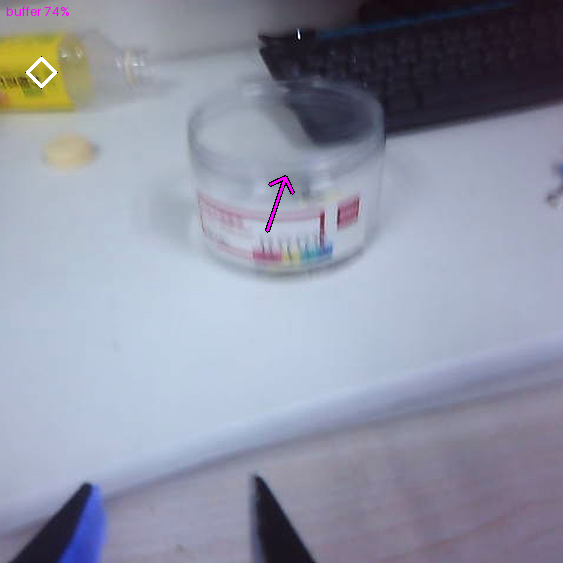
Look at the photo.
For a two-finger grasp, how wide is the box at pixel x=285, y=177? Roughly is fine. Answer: 9 centimeters
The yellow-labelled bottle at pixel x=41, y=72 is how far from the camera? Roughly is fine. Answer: 45 centimeters
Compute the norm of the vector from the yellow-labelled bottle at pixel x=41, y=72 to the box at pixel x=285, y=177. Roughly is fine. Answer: 31 centimeters
